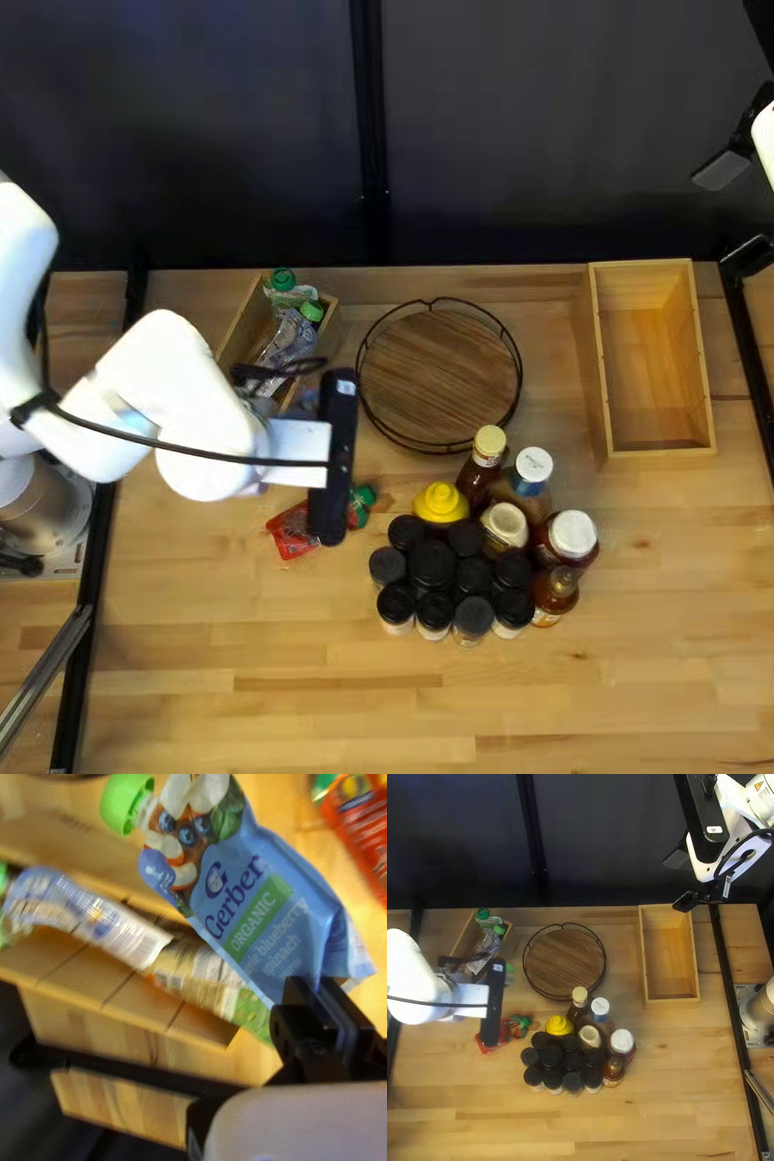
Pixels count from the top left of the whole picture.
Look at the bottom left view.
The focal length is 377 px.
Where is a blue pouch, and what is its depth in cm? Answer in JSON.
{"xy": [255, 911], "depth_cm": 15.5}
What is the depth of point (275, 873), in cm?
14.3
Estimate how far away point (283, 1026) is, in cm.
14.0
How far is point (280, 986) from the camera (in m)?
0.159
